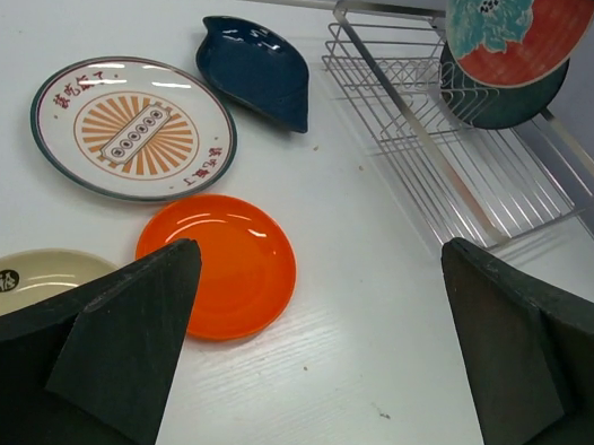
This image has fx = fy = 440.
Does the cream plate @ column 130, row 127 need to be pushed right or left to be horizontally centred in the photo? right
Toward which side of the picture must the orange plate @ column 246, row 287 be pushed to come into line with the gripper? right
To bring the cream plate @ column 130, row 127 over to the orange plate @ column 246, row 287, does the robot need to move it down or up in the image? down
